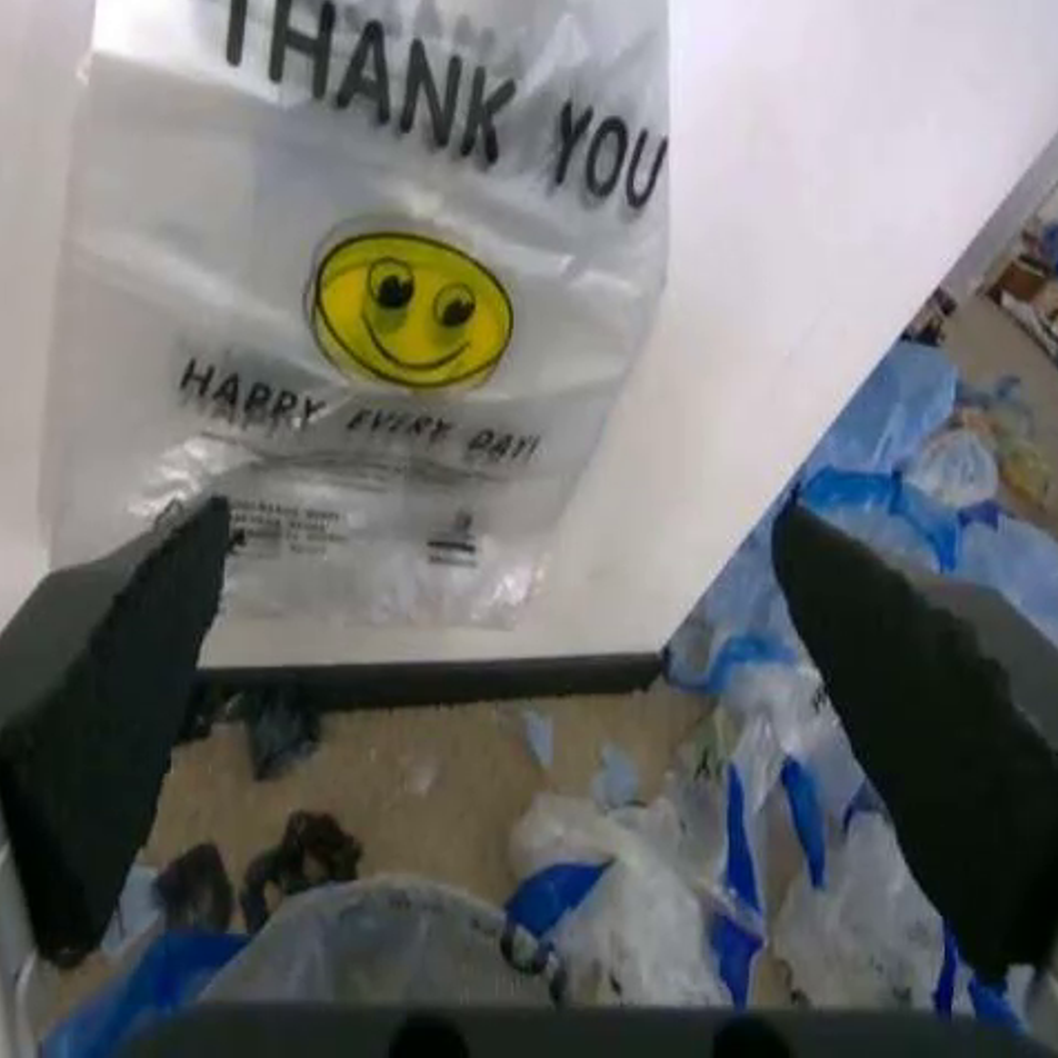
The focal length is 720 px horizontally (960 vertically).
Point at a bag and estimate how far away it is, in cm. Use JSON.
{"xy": [365, 252], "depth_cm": 34.5}
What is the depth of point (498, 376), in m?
0.412
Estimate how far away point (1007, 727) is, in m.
0.080
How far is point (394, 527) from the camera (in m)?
0.452
